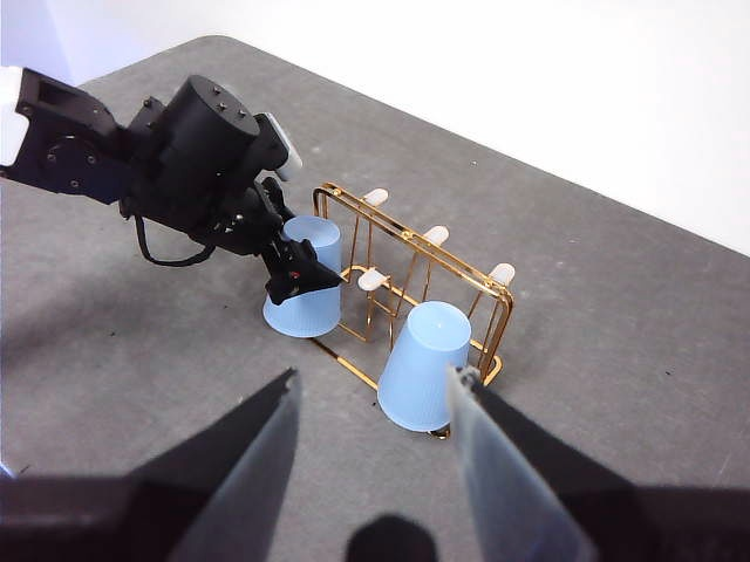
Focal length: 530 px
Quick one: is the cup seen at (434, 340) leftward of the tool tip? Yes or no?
No
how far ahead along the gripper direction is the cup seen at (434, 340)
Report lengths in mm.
Approximately 272 millimeters
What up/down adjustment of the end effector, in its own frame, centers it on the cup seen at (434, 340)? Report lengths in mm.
Down by 132 millimeters
